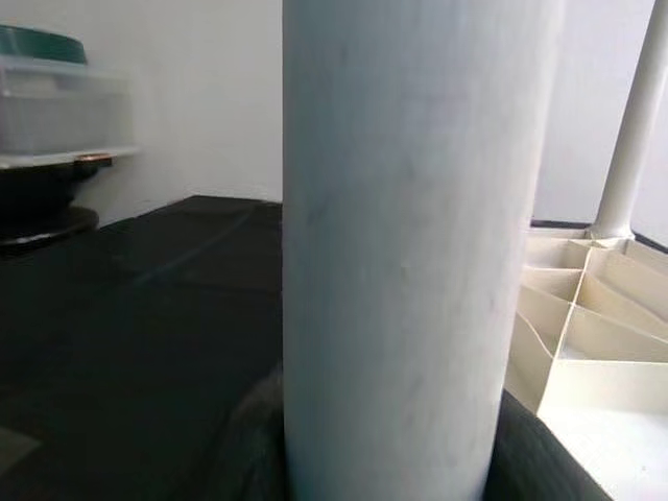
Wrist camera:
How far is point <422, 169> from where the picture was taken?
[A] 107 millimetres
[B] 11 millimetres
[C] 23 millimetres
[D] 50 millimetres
D
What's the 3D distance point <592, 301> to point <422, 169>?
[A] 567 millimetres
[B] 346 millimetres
B
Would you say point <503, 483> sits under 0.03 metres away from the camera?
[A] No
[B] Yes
A
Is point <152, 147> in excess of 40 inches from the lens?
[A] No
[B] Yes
A
